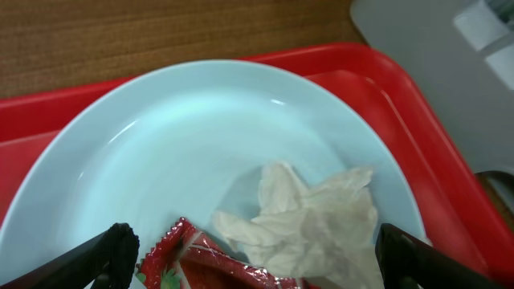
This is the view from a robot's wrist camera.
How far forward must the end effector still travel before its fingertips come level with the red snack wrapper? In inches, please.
0.2 inches.
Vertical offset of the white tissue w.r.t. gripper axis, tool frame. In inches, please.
0.6 inches down.
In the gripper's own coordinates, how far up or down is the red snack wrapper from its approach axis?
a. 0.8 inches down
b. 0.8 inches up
a.
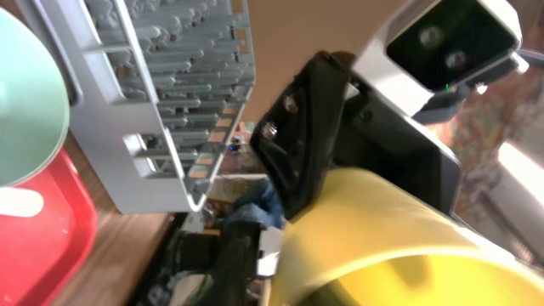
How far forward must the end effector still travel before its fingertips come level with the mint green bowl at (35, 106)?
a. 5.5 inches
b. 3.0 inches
a.
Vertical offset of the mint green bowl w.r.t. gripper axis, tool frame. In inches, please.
0.4 inches up.
